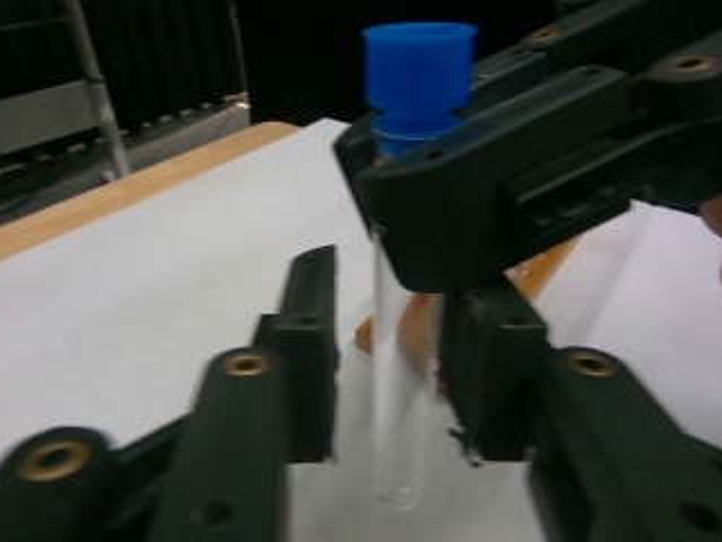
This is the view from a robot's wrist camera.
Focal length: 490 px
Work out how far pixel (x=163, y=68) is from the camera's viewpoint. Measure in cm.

approx. 220.7 centimeters

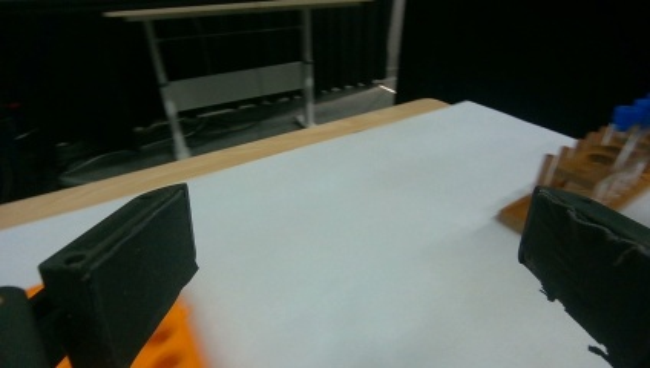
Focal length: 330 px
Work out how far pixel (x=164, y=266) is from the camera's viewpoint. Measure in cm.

approx. 7.5 centimeters

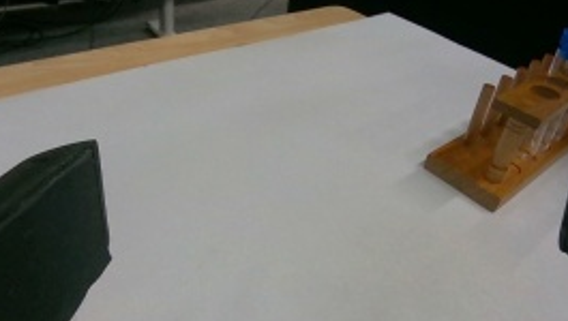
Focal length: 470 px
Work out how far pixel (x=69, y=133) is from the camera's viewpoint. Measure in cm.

approx. 37.1 centimeters

